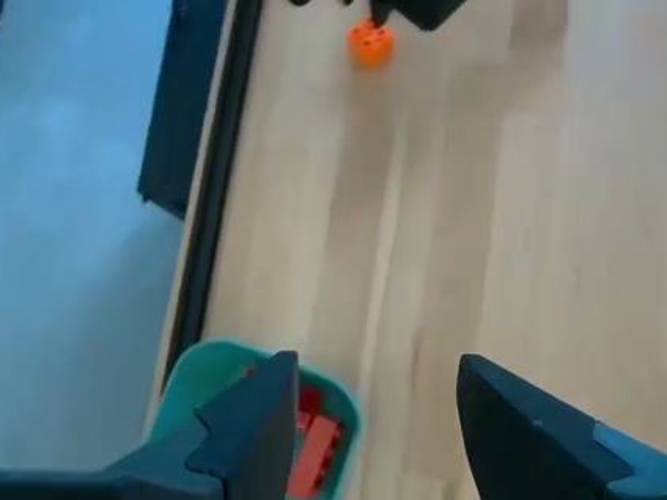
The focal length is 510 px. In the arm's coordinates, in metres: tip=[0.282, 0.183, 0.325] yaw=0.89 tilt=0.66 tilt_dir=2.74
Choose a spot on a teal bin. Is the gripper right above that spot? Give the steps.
Teal bin: pixel (214, 362)
Spot straight below the gripper: (429, 419)
Offset right in the picture ≈ -0.161 m
Offset up in the picture ≈ 0.042 m
Picture right, in the arm's axes = (cos(yaw), sin(yaw)) = (cos(0.89), sin(0.89)) = (0.629, 0.777)
Picture up, in the arm's axes = (-sin(yaw), cos(yaw)) = (-0.777, 0.629)
Move = offset right · picture right + offset up · picture up = -0.161 · (0.629, 0.777) + 0.042 · (-0.777, 0.629) = (-0.134, -0.099) m
Target = tip + move = (0.282, 0.183) + (-0.134, -0.099) = (0.148, 0.084) m
Distance to move = √((-0.134)² + (-0.099)²) = 0.167 m
Lined up (within 0.02 m)? 0.167 ≥ 0.02, so no
